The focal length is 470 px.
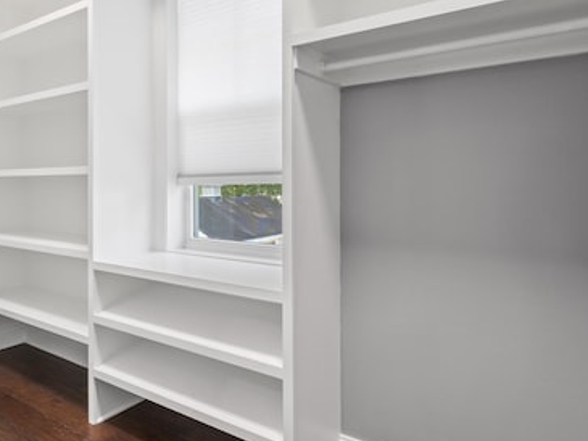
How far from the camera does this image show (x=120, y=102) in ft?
7.45

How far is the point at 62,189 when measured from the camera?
281 centimetres

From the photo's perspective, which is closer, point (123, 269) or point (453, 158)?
point (453, 158)

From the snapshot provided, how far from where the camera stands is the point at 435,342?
1.77 metres

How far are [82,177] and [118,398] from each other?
4.09 feet

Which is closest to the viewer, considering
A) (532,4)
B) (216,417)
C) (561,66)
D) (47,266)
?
(532,4)

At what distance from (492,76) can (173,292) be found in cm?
176

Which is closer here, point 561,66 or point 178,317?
point 561,66

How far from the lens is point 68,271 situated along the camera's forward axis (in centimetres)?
285

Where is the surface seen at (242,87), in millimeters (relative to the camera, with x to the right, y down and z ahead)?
(-257, -647, 2228)

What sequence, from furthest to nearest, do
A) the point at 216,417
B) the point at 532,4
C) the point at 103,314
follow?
the point at 103,314 → the point at 216,417 → the point at 532,4

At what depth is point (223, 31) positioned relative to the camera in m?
2.27

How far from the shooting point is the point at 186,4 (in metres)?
2.40

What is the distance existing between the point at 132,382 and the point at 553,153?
1853mm

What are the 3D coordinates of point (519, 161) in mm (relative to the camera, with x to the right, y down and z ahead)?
(718, -195, 1590)

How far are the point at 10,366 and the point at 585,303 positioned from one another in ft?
9.83

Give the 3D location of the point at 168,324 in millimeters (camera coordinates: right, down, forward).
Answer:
(-556, 450, 2037)

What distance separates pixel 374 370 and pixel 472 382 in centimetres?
35

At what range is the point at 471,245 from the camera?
1686mm

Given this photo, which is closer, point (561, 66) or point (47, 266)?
point (561, 66)

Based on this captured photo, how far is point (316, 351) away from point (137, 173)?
1.32 metres

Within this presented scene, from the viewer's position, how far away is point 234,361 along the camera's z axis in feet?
5.75

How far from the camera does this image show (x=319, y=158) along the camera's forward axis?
1744 millimetres
